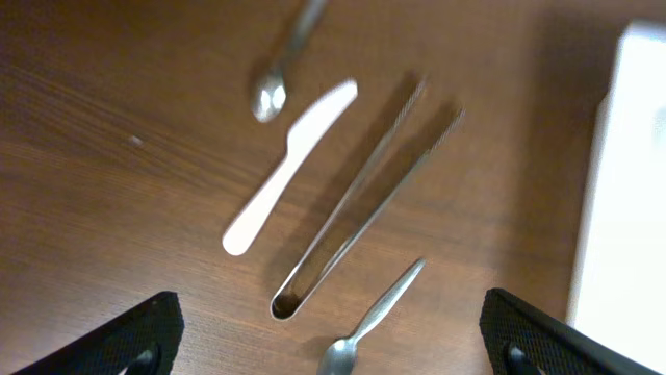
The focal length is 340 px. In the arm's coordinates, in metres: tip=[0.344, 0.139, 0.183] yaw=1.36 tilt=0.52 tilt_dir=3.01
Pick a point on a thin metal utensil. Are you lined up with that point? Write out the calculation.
Thin metal utensil: pixel (285, 302)
Going straight down, the gripper lands at: (342, 243)
Error right in the image ≈ -0.047 m
Error up in the image ≈ -0.050 m
Image right, in the arm's axes = (cos(yaw), sin(yaw)) = (cos(1.36), sin(1.36)) = (0.209, 0.978)
Image up, in the arm's axes = (-sin(yaw), cos(yaw)) = (-0.978, 0.209)
Move = error right * image right + error up * image up = -0.047 * (0.209, 0.978) + (-0.050) * (-0.978, 0.209) = (0.039, -0.056) m
Goal = tip + move = (0.344, 0.139) + (0.039, -0.056) = (0.383, 0.083) m
Length of the move = sqrt(0.039^2 + (-0.056)^2) = 0.068 m
Lined up (within 0.02 m)? 0.068 >= 0.02, so no
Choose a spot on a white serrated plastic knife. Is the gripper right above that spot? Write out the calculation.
White serrated plastic knife: pixel (325, 110)
Going straight down, the gripper lands at: (342, 243)
Error right in the image ≈ -0.016 m
Error up in the image ≈ 0.113 m
Image right, in the arm's axes = (cos(yaw), sin(yaw)) = (cos(1.36), sin(1.36)) = (0.209, 0.978)
Image up, in the arm's axes = (-sin(yaw), cos(yaw)) = (-0.978, 0.209)
Move = error right * image right + error up * image up = -0.016 * (0.209, 0.978) + 0.113 * (-0.978, 0.209) = (-0.114, 0.008) m
Goal = tip + move = (0.344, 0.139) + (-0.114, 0.008) = (0.230, 0.147) m
Length of the move = sqrt((-0.114)^2 + 0.008^2) = 0.114 m
Lined up (within 0.02 m)? 0.114 >= 0.02, so no
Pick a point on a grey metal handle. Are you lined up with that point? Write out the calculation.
Grey metal handle: pixel (382, 306)
Going straight down, the gripper lands at: (342, 243)
Error right in the image ≈ 0.035 m
Error up in the image ≈ -0.052 m
Image right, in the arm's axes = (cos(yaw), sin(yaw)) = (cos(1.36), sin(1.36)) = (0.209, 0.978)
Image up, in the arm's axes = (-sin(yaw), cos(yaw)) = (-0.978, 0.209)
Move = error right * image right + error up * image up = 0.035 * (0.209, 0.978) + (-0.052) * (-0.978, 0.209) = (0.058, 0.023) m
Goal = tip + move = (0.344, 0.139) + (0.058, 0.023) = (0.402, 0.162) m
Length of the move = sqrt(0.058^2 + 0.023^2) = 0.062 m
Lined up (within 0.02 m)? 0.062 >= 0.02, so no
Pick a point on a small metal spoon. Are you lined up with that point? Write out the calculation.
Small metal spoon: pixel (346, 348)
Going straight down, the gripper lands at: (342, 243)
Error right in the image ≈ 0.004 m
Error up in the image ≈ -0.087 m
Image right, in the arm's axes = (cos(yaw), sin(yaw)) = (cos(1.36), sin(1.36)) = (0.209, 0.978)
Image up, in the arm's axes = (-sin(yaw), cos(yaw)) = (-0.978, 0.209)
Move = error right * image right + error up * image up = 0.004 * (0.209, 0.978) + (-0.087) * (-0.978, 0.209) = (0.086, -0.014) m
Goal = tip + move = (0.344, 0.139) + (0.086, -0.014) = (0.430, 0.125) m
Length of the move = sqrt(0.086^2 + (-0.014)^2) = 0.087 m
Lined up (within 0.02 m)? 0.087 >= 0.02, so no
